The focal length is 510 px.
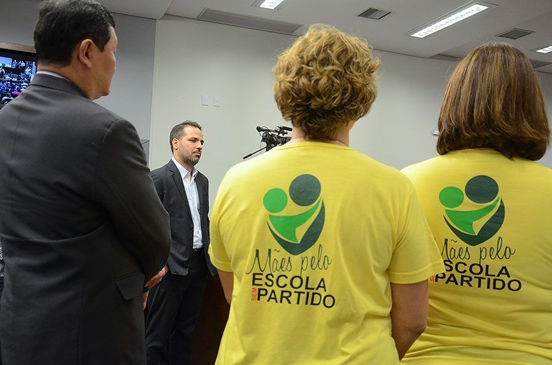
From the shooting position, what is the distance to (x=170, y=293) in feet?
11.0

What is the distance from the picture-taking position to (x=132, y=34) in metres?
5.92

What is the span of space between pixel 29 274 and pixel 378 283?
822 mm

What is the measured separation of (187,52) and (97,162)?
5353 mm

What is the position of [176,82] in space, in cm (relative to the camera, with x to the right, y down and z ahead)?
(-120, -121, 619)

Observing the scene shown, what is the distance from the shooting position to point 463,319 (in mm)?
1117

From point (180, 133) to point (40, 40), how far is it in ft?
8.67

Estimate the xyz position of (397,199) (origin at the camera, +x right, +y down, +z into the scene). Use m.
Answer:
(0.24, 0.03, 1.00)

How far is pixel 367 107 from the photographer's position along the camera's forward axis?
1.12 m

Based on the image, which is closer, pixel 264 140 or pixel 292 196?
pixel 292 196

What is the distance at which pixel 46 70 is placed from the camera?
133cm

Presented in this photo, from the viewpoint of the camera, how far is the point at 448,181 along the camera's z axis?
118cm

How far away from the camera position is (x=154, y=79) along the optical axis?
6.07 meters

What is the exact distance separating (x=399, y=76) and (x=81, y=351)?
23.1ft

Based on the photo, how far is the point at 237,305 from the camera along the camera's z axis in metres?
1.06

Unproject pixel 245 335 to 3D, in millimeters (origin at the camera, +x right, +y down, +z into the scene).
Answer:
(-62, 312, 1037)

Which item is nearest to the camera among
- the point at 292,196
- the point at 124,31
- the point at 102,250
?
the point at 292,196

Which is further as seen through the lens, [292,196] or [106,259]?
[106,259]

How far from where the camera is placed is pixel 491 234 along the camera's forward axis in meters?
1.12

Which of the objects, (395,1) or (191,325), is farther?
(395,1)

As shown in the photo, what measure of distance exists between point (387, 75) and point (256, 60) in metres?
2.06

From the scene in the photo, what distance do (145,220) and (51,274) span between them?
25 cm

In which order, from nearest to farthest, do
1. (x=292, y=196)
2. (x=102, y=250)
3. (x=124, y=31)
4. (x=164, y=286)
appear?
(x=292, y=196)
(x=102, y=250)
(x=164, y=286)
(x=124, y=31)
